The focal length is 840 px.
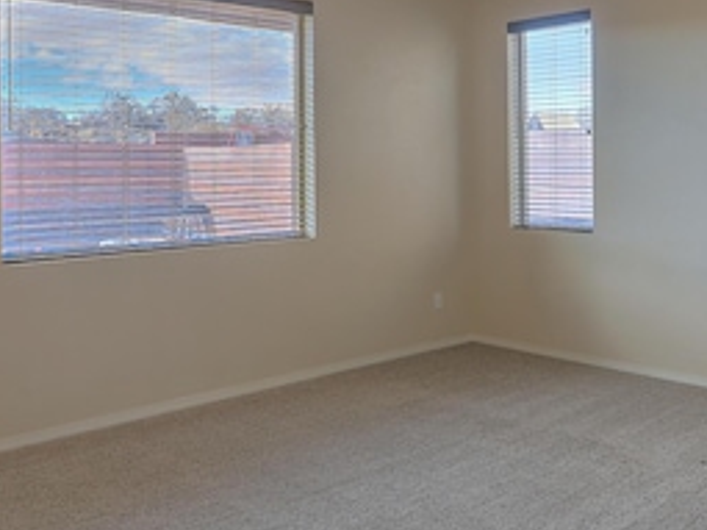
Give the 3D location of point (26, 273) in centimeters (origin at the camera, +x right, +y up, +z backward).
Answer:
(-152, -1, -433)

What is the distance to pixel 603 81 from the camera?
201 inches

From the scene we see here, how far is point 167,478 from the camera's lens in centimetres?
382

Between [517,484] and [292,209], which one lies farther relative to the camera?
[292,209]

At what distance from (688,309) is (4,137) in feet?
12.4

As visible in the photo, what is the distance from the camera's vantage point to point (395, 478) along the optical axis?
12.0 feet

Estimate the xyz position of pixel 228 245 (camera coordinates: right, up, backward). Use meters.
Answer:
(-0.68, 0.13, -4.97)

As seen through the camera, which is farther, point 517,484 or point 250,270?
point 250,270

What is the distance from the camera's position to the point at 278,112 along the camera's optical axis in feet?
17.0

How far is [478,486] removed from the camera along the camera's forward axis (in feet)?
11.5

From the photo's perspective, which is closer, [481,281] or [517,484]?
[517,484]

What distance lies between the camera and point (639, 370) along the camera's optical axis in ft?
16.7

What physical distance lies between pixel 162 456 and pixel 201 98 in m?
1.96

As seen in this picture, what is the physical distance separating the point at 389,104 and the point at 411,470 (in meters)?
2.68

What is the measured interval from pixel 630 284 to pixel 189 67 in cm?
293

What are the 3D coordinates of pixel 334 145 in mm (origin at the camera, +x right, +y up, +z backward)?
(-105, 764, -5324)

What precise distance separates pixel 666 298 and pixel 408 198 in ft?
6.06

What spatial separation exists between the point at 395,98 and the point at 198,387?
7.21 ft

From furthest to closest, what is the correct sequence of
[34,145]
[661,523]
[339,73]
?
[339,73], [34,145], [661,523]

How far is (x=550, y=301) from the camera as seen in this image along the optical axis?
563 cm

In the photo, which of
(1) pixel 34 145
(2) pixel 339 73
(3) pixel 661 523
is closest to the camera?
(3) pixel 661 523

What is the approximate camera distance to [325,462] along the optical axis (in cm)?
389

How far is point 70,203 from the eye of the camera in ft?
14.7
